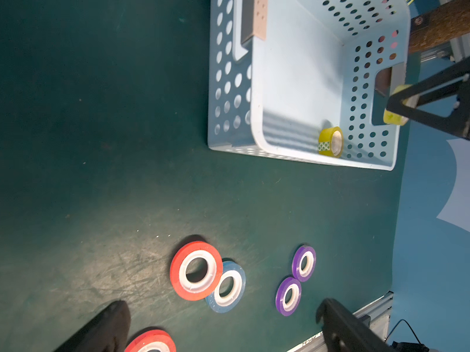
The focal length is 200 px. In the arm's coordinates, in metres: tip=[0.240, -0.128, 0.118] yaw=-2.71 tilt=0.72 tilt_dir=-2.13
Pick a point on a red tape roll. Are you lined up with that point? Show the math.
Red tape roll: at (193, 291)
Where the gripper would land if lowered straight down: (158, 234)
Gap right in the picture ≈ 0.029 m
Gap up in the picture ≈ -0.059 m
Picture right, in the arm's axes = (cos(yaw), sin(yaw)) = (cos(-2.71), sin(-2.71)) = (-0.908, -0.418)
Picture up, in the arm's axes = (-sin(yaw), cos(yaw)) = (0.418, -0.908)
Move = gap right × picture right + gap up × picture up = 0.029 × (-0.908, -0.418) + (-0.059) × (0.418, -0.908) = (-0.051, 0.041) m
Goal = tip + move = (0.240, -0.128) + (-0.051, 0.041) = (0.189, -0.087) m
Distance to move = √((-0.051)² + 0.041²) = 0.065 m
Lined up (within 0.02 m)? 0.065 ≥ 0.02, so no
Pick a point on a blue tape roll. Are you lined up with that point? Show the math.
Blue tape roll: at (221, 304)
Where the gripper would land if lowered straight down: (158, 234)
Gap right in the picture ≈ 0.065 m
Gap up in the picture ≈ -0.089 m
Picture right, in the arm's axes = (cos(yaw), sin(yaw)) = (cos(-2.71), sin(-2.71)) = (-0.908, -0.418)
Picture up, in the arm's axes = (-sin(yaw), cos(yaw)) = (0.418, -0.908)
Move = gap right × picture right + gap up × picture up = 0.065 × (-0.908, -0.418) + (-0.089) × (0.418, -0.908) = (-0.096, 0.054) m
Goal = tip + move = (0.240, -0.128) + (-0.096, 0.054) = (0.144, -0.074) m
Distance to move = √((-0.096)² + 0.054²) = 0.110 m
Lined up (within 0.02 m)? 0.110 ≥ 0.02, so no
